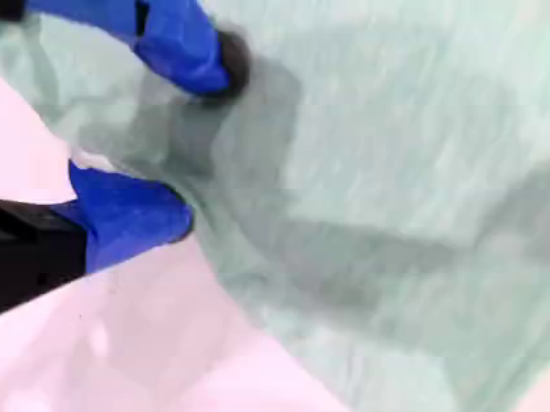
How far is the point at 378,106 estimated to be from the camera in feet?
0.359

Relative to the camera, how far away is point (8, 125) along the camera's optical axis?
0.188 meters

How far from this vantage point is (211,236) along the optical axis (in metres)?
0.134

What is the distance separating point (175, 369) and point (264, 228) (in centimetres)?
5.4

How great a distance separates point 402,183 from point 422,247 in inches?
0.54

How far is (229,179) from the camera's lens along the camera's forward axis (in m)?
0.131

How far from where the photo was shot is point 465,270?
102mm

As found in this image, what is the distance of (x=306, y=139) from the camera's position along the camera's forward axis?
117 mm

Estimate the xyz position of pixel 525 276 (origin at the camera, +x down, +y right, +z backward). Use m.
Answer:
(0.013, 0.041, -0.096)

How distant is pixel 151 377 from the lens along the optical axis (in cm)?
15.4

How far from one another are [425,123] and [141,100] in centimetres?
7.8

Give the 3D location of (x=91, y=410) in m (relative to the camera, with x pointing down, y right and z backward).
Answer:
(0.070, -0.057, -0.173)

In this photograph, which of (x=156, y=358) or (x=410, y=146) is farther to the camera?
(x=156, y=358)

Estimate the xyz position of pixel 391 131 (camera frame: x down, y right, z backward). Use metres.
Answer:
(-0.015, 0.022, -0.108)

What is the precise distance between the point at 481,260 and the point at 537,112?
2.8 centimetres

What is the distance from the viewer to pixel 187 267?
0.467 feet

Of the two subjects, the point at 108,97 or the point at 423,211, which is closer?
the point at 423,211

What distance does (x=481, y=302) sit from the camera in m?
0.101

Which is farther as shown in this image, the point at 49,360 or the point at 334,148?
the point at 49,360

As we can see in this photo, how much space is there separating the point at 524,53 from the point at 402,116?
0.022 metres
